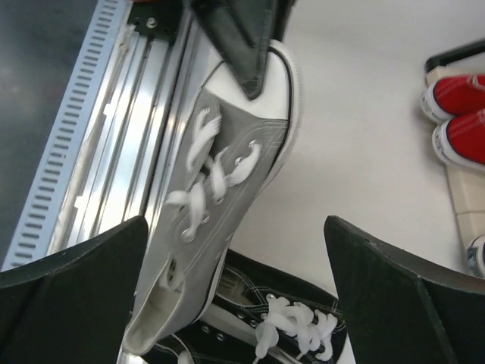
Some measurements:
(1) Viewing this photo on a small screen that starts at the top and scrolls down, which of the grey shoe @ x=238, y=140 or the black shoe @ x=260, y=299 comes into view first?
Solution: the grey shoe
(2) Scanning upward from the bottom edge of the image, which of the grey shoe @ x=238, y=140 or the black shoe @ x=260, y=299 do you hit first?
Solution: the black shoe
